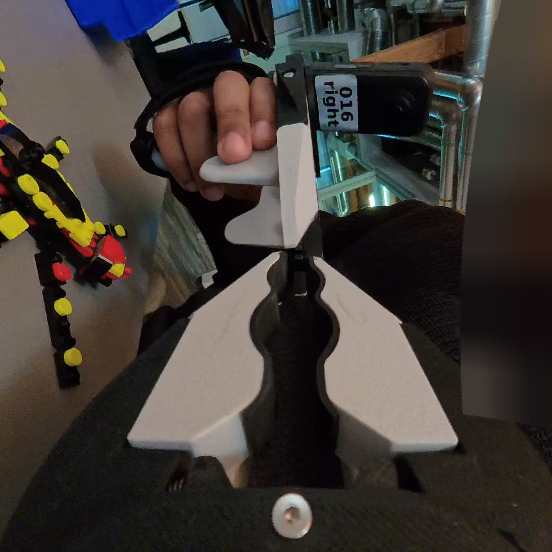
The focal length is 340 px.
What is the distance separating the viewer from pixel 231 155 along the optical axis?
0.176 meters

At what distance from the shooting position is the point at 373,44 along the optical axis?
3629 mm

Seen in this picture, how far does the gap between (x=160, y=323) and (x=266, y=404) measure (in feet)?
0.671

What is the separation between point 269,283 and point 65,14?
0.385 metres

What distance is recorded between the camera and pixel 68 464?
6.2 cm

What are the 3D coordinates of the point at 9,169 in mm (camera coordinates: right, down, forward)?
(-109, -43, 149)

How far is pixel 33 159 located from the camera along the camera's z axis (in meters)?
0.152

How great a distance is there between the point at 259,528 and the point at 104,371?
0.528ft

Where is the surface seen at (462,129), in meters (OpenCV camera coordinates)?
(1.473, -1.133, 2.563)

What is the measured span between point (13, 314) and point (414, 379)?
0.151m

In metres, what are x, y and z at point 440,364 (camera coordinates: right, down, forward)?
(0.040, 0.022, 0.078)

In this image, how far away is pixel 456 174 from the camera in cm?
278.5

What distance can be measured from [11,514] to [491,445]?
0.139 meters

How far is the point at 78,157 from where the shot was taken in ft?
0.817

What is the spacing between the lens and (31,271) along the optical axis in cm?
16.0

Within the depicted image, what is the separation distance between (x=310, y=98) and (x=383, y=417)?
0.753ft

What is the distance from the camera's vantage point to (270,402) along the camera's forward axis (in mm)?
80

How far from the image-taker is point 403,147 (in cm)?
397.8
